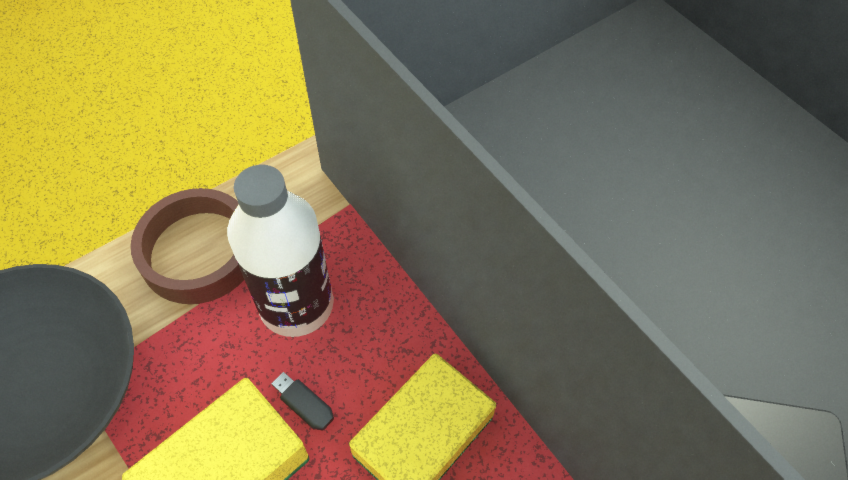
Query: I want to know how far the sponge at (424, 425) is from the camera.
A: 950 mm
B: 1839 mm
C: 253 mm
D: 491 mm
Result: D
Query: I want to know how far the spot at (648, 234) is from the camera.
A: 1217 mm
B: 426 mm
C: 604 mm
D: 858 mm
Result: C
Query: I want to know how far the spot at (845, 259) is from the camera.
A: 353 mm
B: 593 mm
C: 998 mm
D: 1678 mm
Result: B
